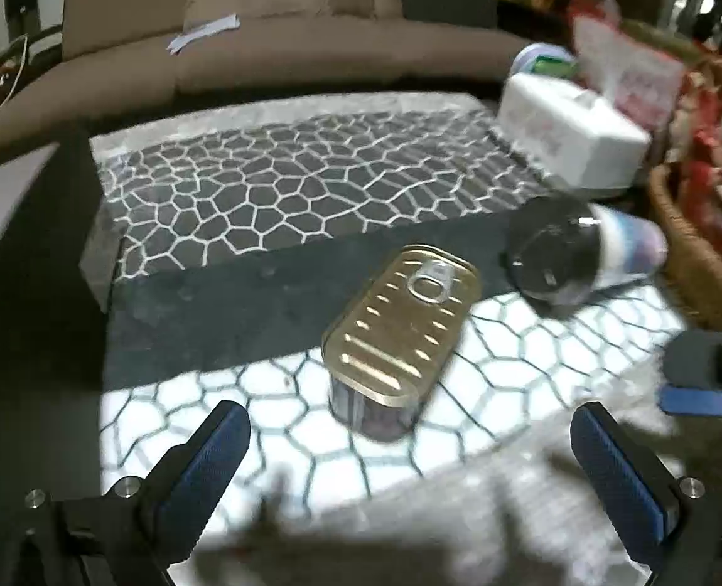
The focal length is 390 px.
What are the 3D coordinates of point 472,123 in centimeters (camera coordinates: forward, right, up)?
(47.6, 14.7, 23.3)

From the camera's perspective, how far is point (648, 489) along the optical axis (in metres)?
0.057

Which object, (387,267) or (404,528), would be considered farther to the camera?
(387,267)

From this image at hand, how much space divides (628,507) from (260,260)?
0.261 metres

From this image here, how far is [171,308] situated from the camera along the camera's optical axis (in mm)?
240

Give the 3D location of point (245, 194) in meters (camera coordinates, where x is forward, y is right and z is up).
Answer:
(0.330, -0.105, 0.087)

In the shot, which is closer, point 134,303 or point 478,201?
point 134,303

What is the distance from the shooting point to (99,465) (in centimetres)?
16.1

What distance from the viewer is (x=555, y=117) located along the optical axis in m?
0.340

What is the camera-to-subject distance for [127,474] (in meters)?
0.163

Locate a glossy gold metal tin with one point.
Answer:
(402, 329)

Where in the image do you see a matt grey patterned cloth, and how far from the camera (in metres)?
(299,184), 0.343 metres

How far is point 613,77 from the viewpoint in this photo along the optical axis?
0.342 m

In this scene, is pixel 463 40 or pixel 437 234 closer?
pixel 437 234

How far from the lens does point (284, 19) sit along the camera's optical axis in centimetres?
98.8

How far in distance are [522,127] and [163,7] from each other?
1324 mm

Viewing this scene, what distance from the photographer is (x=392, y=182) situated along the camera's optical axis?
1.165ft

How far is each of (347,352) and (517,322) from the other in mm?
139

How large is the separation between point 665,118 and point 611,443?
0.413m
